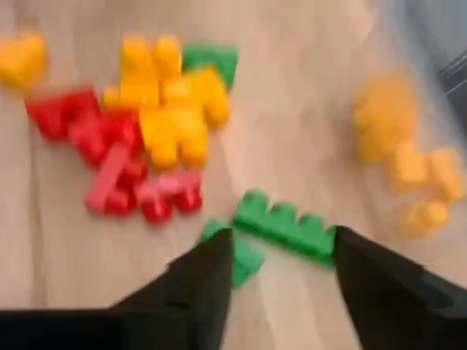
Question: If the robot finishes with the green brick @ <248, 256> and moves on to the small yellow block @ <17, 58>, is its sideways motion in the image to the left or right?
Answer: left

Question: To push the green brick @ <248, 256> toward the small yellow block @ <17, 58>, should I put my hand on the left or right side of the green brick @ <248, 256>, as seen from the camera?
Answer: right

Question: In OpenGL-style texture coordinates with v = 0 at the bottom of the image, which has the smaller v, the small yellow block @ <17, 58> or the green block @ <304, 236>?
Answer: the green block

